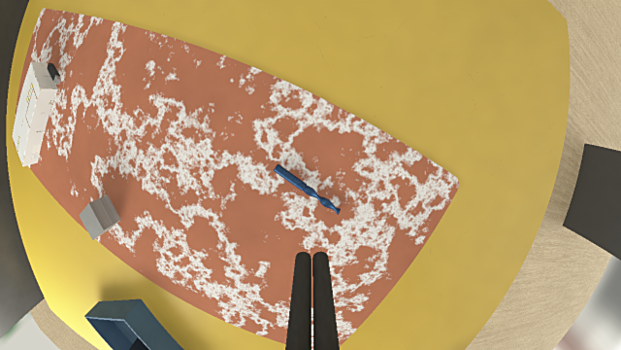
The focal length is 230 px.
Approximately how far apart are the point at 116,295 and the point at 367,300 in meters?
0.360

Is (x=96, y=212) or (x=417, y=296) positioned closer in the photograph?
(x=96, y=212)

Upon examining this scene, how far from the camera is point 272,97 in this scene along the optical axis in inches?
6.98

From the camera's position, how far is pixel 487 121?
0.587 ft

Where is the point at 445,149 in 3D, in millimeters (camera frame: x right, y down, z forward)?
(122, -23, 186)

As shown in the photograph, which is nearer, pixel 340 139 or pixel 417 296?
pixel 340 139

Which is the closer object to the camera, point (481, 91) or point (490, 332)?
point (481, 91)

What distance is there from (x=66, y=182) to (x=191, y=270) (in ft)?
0.749

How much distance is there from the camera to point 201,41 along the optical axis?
0.166m

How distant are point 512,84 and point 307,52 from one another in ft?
0.711

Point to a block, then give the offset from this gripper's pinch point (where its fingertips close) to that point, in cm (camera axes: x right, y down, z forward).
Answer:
(99, 217), offset (-22.6, -0.2, 5.7)

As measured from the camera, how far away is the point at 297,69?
0.173 m

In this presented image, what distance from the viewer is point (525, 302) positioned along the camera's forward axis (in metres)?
1.018

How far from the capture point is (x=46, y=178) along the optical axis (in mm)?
196

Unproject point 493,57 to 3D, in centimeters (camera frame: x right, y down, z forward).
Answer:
(18.4, -11.8, 16.4)

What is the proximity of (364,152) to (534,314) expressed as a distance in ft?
7.829

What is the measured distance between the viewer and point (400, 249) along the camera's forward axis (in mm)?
207

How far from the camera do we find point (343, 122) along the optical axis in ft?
0.595
